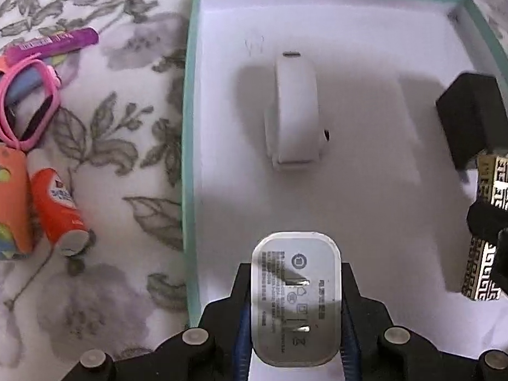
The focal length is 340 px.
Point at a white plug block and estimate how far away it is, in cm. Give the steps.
Position in the image: (295, 293)
Edge pixels: (250, 299), (341, 299)
Apparent size = 341 − 250 = 91 px
Actual size ≈ 2.7 cm
Depth = focal length × actual size ÷ apparent size = 340 × 2.7 ÷ 91 = 10.1 cm
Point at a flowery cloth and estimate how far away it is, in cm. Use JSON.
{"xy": [117, 304], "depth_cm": 16.0}
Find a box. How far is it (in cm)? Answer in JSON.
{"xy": [191, 118], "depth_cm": 17.3}
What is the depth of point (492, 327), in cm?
16.7
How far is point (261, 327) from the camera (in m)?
0.095
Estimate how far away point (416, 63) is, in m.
0.232
